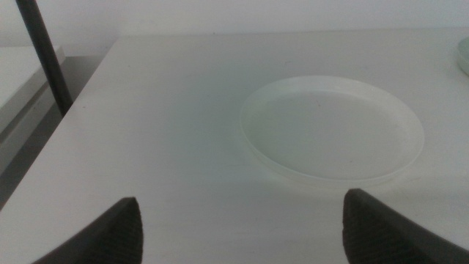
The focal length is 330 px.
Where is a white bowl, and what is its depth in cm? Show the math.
Location: (333, 133)
Edges: (240, 110), (421, 150)
Span in the image = sqrt((421 - 240)^2 + (150 - 110)^2) = 185 px
Real span ≈ 19.2 cm
Distance = focal length * real span / span in the image = 330 * 19.2 / 185 = 34.2 cm
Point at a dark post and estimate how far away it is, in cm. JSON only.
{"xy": [45, 51], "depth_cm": 38.2}
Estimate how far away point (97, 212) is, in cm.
28.9
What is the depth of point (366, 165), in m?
0.32
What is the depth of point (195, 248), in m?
0.26
